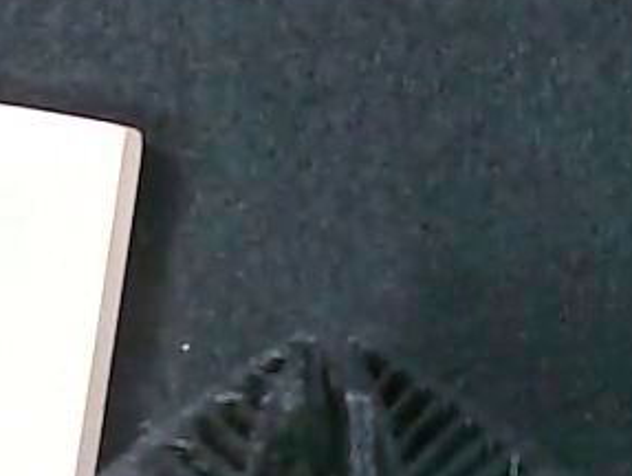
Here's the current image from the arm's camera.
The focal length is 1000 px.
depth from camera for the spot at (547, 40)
14.1 cm
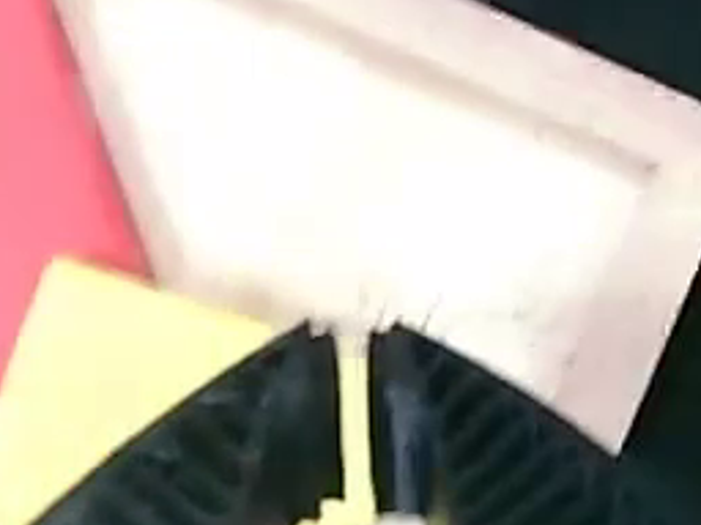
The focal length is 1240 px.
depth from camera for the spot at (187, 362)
16.9 cm
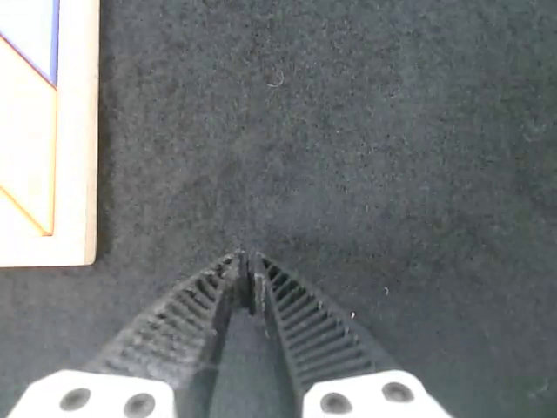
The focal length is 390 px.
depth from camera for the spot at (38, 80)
14.5 cm
